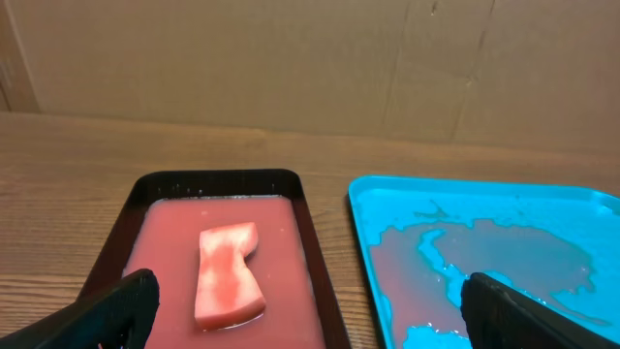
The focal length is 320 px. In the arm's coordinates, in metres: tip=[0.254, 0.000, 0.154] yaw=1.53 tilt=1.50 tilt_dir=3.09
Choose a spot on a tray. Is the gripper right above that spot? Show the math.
Tray: pixel (526, 233)
Going straight down, the gripper lands: below the picture
Error right in the picture ≈ 0.288 m
Error up in the picture ≈ 0.236 m
Picture right, in the arm's axes = (cos(yaw), sin(yaw)) = (cos(1.53), sin(1.53)) = (0.041, 0.999)
Picture up, in the arm's axes = (-sin(yaw), cos(yaw)) = (-0.999, 0.041)
Move = error right * picture right + error up * picture up = 0.288 * (0.041, 0.999) + 0.236 * (-0.999, 0.041) = (-0.224, 0.297) m
Goal = tip + move = (0.254, 0.000) + (-0.224, 0.297) = (0.030, 0.297) m
Distance to move = sqrt((-0.224)^2 + 0.297^2) = 0.372 m
Lined up (within 0.02 m)? 0.372 >= 0.02, so no
